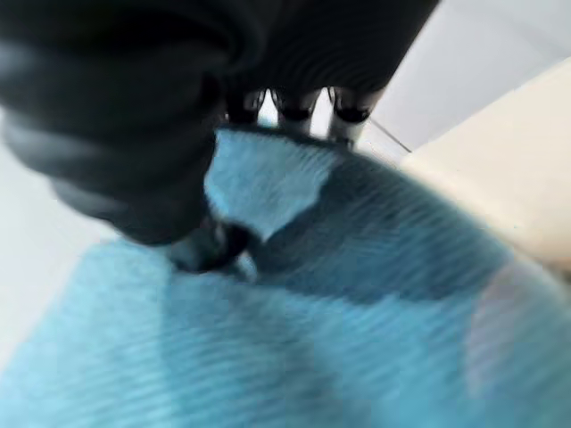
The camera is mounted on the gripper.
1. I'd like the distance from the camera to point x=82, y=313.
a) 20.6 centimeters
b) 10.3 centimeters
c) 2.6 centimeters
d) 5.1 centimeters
b
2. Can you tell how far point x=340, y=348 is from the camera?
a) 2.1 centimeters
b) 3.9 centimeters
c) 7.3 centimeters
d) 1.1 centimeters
c
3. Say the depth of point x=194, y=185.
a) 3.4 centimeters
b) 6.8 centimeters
b
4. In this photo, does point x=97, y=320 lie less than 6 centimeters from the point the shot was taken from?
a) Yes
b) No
b
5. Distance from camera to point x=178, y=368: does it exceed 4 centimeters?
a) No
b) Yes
b
